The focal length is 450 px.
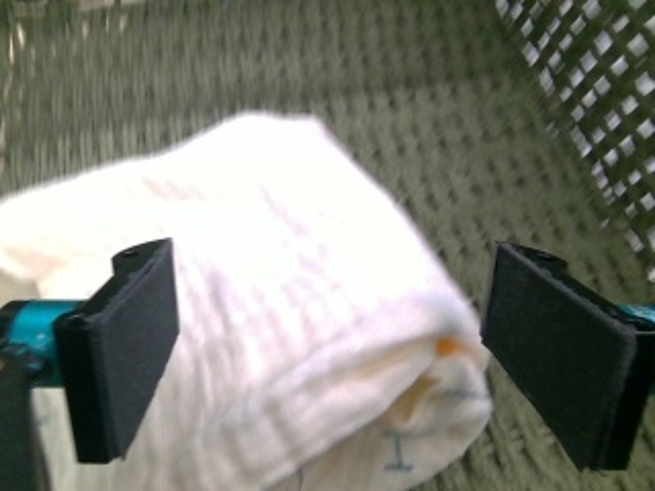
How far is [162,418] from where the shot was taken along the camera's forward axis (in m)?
0.141

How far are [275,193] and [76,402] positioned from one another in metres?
0.129

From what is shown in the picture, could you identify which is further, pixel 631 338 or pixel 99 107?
pixel 99 107

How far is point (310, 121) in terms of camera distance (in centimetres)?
20.1

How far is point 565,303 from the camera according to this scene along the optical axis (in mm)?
79

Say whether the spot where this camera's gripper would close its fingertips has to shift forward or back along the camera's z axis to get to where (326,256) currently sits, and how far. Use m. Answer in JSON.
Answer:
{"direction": "forward", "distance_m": 0.055}

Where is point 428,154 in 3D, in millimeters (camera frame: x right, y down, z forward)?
(44, -40, 200)

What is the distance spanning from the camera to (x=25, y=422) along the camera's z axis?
4.9 cm

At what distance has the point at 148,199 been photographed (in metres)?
0.177

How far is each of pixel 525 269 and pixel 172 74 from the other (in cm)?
18.5

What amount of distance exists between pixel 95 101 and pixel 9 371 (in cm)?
17.7

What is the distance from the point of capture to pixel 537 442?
0.155 meters

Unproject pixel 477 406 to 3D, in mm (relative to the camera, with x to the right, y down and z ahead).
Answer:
(49, 53, 150)

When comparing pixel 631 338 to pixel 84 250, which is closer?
pixel 631 338

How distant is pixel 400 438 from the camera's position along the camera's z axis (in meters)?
0.150

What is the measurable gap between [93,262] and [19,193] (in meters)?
0.051

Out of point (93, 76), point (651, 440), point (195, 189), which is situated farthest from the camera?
point (93, 76)

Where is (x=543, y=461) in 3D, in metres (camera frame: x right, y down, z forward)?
(0.070, 0.071, 0.152)

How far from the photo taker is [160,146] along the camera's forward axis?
191 mm

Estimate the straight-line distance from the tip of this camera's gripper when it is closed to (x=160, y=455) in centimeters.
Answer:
8.4

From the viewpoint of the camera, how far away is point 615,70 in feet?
0.614

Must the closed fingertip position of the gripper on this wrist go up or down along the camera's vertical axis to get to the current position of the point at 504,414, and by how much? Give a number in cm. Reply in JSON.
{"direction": "down", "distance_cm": 5.1}

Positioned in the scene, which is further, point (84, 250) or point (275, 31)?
point (275, 31)

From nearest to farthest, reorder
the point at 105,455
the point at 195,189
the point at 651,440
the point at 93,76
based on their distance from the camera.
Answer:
the point at 105,455 < the point at 651,440 < the point at 195,189 < the point at 93,76

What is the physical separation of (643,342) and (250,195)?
0.474ft

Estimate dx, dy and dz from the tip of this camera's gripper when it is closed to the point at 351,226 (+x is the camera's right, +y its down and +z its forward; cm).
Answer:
(1.0, -1.5, 6.4)
